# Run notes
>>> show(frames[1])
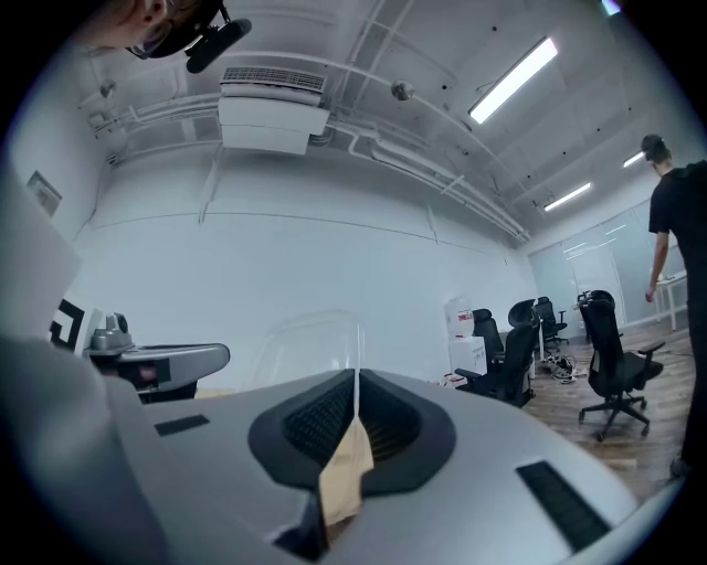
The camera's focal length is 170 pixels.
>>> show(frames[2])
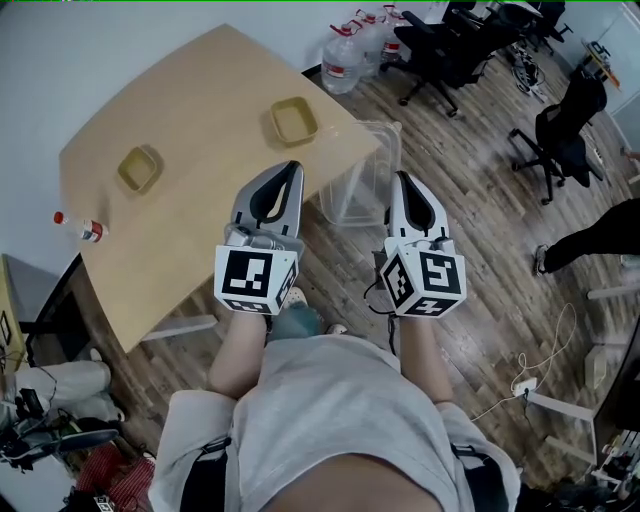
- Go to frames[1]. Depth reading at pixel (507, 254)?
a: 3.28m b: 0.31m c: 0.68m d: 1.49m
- a: 3.28m
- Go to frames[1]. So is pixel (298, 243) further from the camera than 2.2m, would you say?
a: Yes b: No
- b: No
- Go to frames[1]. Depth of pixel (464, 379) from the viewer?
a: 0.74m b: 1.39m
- b: 1.39m
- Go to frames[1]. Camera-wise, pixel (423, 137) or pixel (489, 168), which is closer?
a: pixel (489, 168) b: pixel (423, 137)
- b: pixel (423, 137)
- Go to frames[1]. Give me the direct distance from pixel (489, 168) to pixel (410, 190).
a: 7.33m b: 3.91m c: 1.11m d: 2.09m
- d: 2.09m
